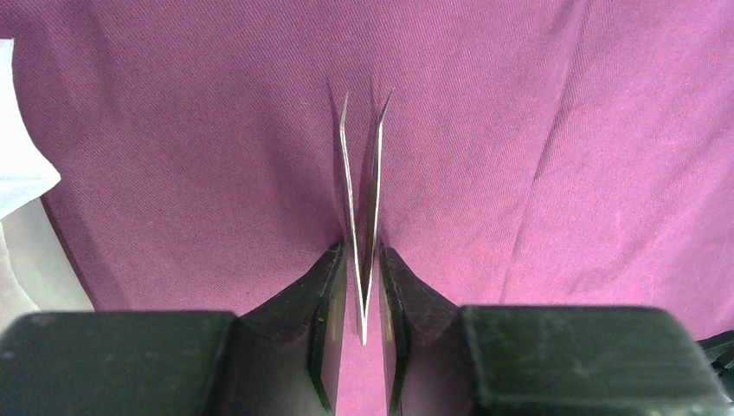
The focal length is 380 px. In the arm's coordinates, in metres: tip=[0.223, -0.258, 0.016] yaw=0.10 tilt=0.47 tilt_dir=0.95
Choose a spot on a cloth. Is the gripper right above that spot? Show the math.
Cloth: pixel (556, 203)
Going straight down, the gripper lands at: (360, 254)
Offset right in the picture: about 0.093 m
Offset up in the picture: about 0.008 m
Picture right, in the arm's axes = (cos(yaw), sin(yaw)) = (cos(0.10), sin(0.10)) = (0.995, 0.100)
Picture up, in the arm's axes = (-sin(yaw), cos(yaw)) = (-0.100, 0.995)
Move = offset right * picture right + offset up * picture up = 0.093 * (0.995, 0.100) + 0.008 * (-0.100, 0.995) = (0.092, 0.017) m
Target = tip + move = (0.223, -0.258) + (0.092, 0.017) = (0.315, -0.241) m
Length of the move = sqrt(0.092^2 + 0.017^2) = 0.094 m
Lined up (within 0.02 m)? 0.094 >= 0.02, so no
